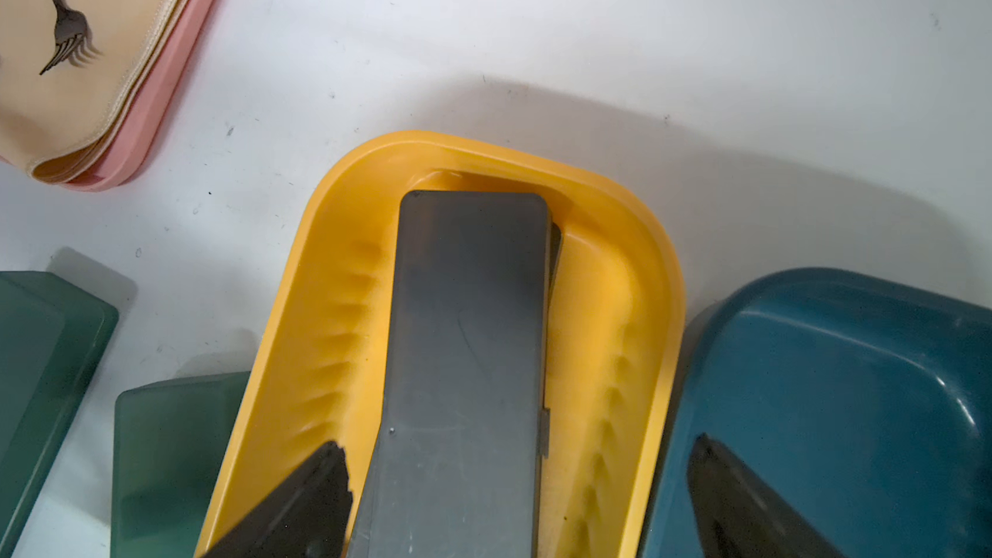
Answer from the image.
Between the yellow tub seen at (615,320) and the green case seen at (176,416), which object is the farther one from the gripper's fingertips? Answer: green case
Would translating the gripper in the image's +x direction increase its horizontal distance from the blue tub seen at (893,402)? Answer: No
